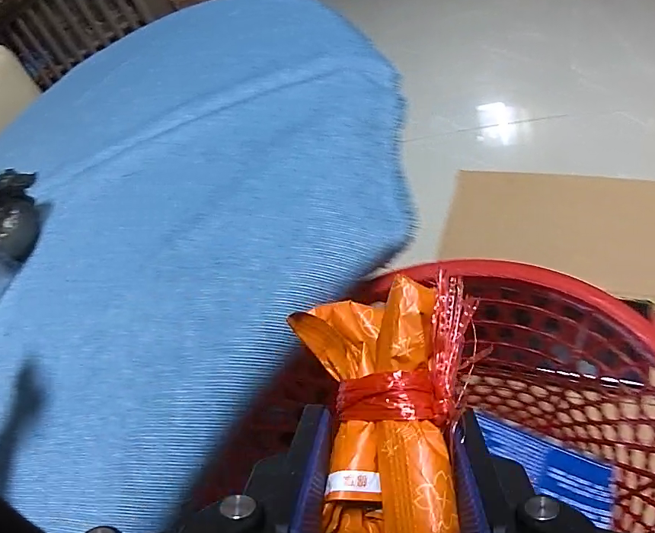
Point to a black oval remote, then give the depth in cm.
I can't find the black oval remote in this picture.

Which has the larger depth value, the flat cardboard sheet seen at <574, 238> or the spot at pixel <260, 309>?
The flat cardboard sheet seen at <574, 238>.

